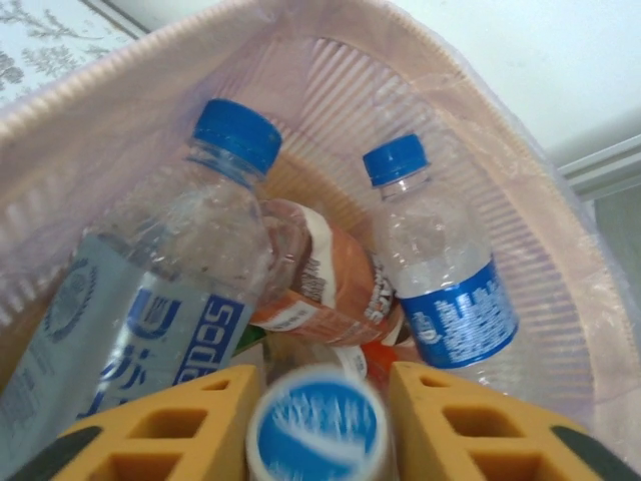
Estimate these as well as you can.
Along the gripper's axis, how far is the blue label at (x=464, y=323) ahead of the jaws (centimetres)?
About 7.8 cm.
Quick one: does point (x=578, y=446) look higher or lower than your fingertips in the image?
Lower.
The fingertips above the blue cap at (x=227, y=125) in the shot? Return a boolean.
False.
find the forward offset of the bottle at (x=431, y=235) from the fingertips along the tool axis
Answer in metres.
About 0.105 m.
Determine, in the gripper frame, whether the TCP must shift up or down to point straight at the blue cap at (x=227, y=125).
Up.
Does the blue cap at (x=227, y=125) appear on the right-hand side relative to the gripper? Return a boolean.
False
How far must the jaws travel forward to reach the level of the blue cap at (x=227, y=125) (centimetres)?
About 7.5 cm.
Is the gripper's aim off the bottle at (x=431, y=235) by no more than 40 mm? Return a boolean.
False
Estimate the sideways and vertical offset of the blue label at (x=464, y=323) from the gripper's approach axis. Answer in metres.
Right by 0.066 m and down by 0.044 m.
